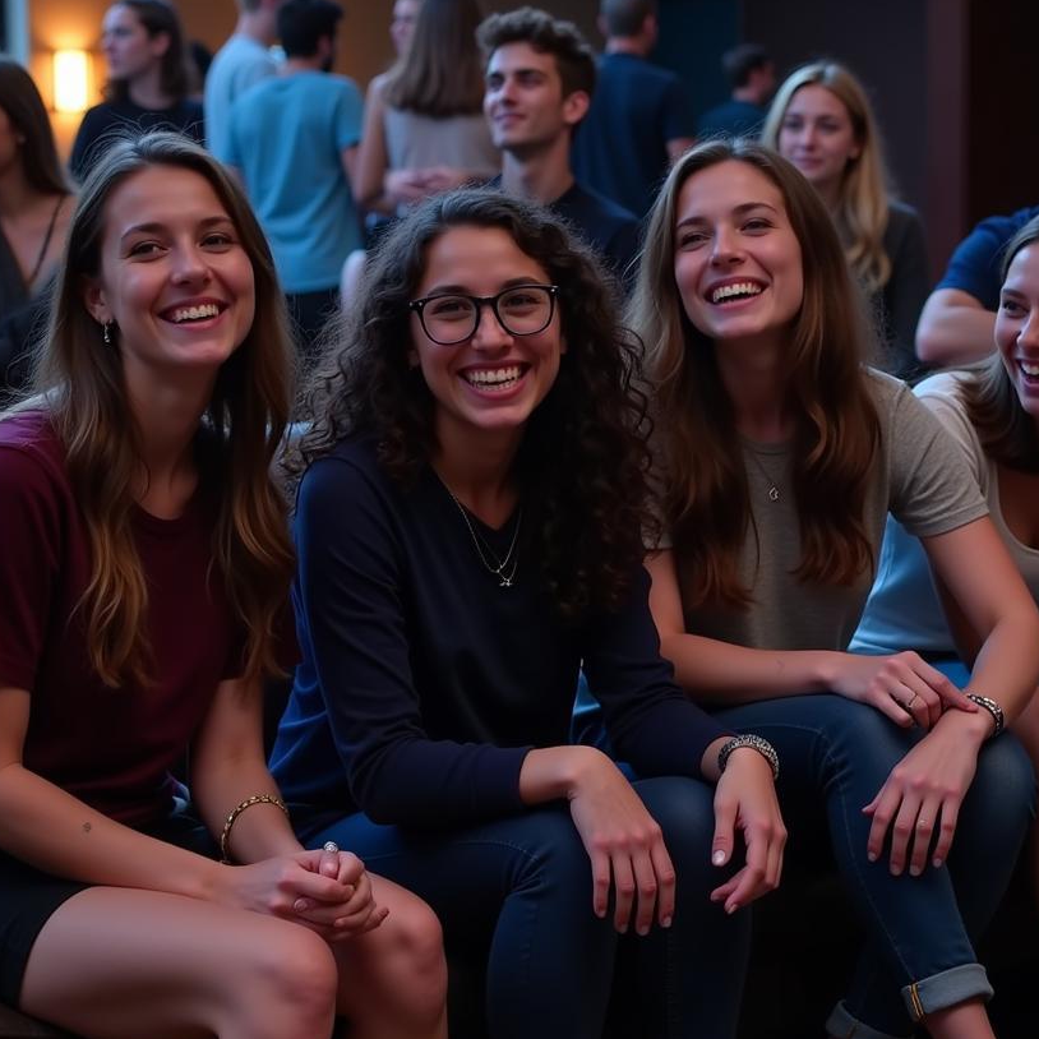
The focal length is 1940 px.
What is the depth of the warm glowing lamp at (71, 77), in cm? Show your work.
Edge pixels: (71, 48), (71, 114)
Physical size ≈ 28.1 cm
Size in pixels = 114 - 48 = 66 px
Distance from the camera = focal length × physical size / size in pixels = 1940 × 28.1 / 66 = 826.0 cm
